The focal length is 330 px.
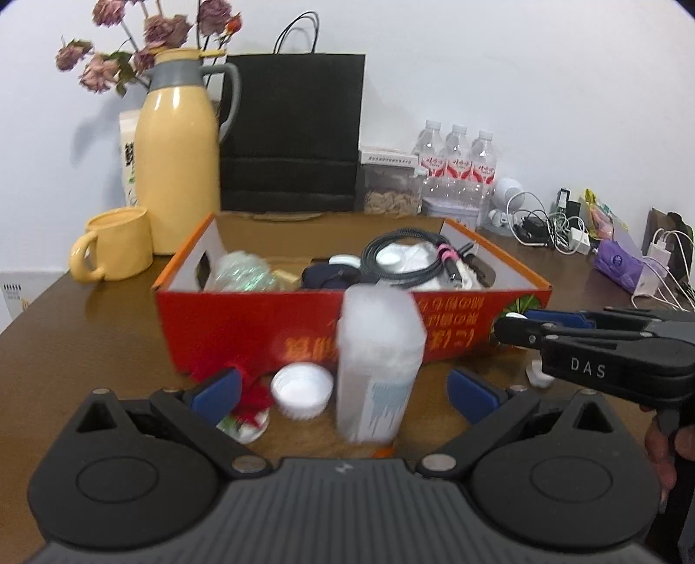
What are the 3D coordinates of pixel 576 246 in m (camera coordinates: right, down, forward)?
(0.560, -0.105, 0.638)

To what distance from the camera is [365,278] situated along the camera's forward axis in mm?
307

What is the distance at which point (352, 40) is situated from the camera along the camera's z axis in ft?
1.731

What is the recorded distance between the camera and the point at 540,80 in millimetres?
570

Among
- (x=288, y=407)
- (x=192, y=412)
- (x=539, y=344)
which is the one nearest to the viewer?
(x=192, y=412)

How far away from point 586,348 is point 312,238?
14.17 inches

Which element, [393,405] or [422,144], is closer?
[393,405]

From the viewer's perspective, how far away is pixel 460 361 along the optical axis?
0.893 feet

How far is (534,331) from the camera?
0.570ft

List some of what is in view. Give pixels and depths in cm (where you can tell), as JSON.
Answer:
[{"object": "yellow jug", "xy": [178, 173], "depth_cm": 39.2}, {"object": "table", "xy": [87, 338], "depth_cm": 24.9}, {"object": "coiled black cable", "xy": [408, 256]}, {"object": "yellow mug", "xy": [115, 243], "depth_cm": 33.8}, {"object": "translucent white bottle", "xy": [378, 365], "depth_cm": 15.7}, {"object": "black bag", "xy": [295, 135], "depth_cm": 52.1}]

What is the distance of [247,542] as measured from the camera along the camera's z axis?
37mm

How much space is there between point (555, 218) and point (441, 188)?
334mm

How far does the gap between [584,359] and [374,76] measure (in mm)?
659

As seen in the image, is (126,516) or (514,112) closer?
(126,516)

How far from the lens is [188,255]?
263 millimetres

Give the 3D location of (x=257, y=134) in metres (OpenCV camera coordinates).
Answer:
(-0.156, -0.276, 0.516)

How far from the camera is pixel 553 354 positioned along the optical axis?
13.9 centimetres

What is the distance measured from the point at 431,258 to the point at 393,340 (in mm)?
175
